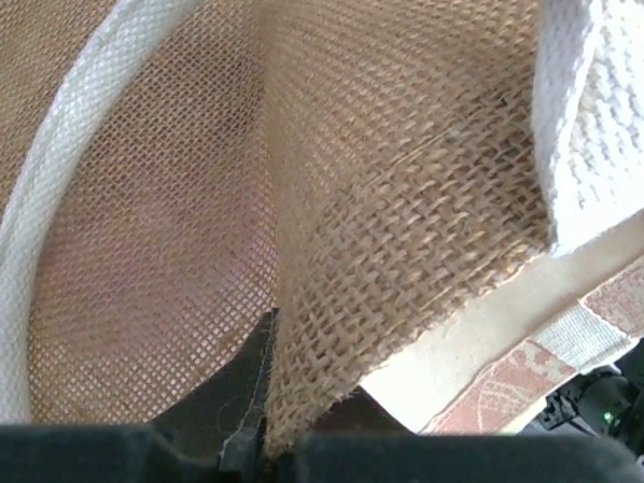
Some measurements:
Question: Distance of the spot at (299, 199) relative to the spot at (266, 335) in mm?
Answer: Just about 31 mm.

Question: Farther one, the spot at (171, 108) or the spot at (299, 199)?
Answer: That would be the spot at (171, 108).

Question: If you measured from the camera, would the spot at (569, 40) or the spot at (12, 74) be closer?
Answer: The spot at (569, 40), it seems.

